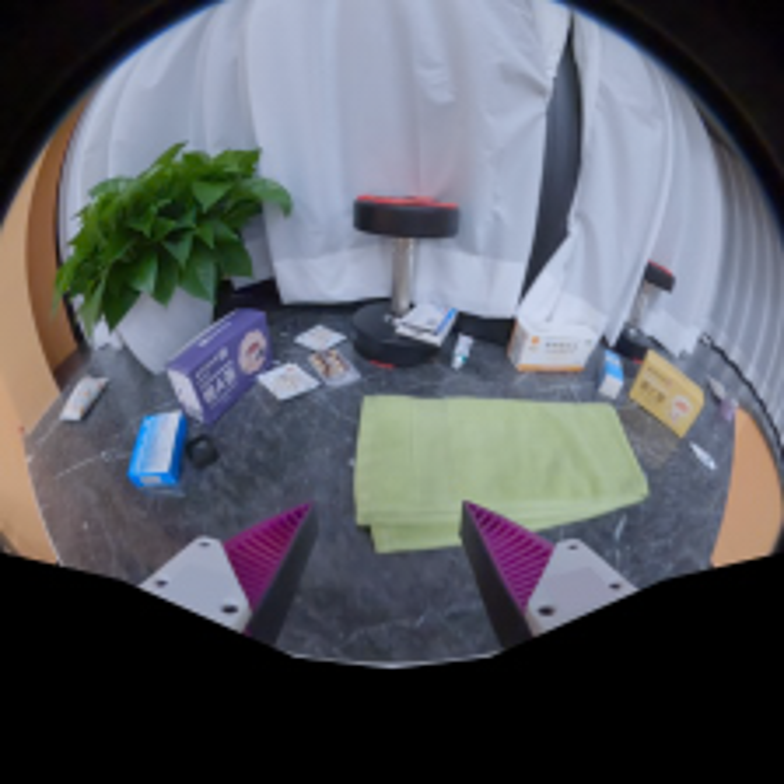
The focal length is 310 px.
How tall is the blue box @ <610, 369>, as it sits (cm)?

4.3 cm

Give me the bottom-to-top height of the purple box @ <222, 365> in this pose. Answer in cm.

9.6 cm

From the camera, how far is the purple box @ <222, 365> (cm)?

37.5 cm

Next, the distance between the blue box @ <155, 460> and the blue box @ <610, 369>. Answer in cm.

75.7 cm

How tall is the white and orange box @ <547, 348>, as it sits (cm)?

7.8 cm

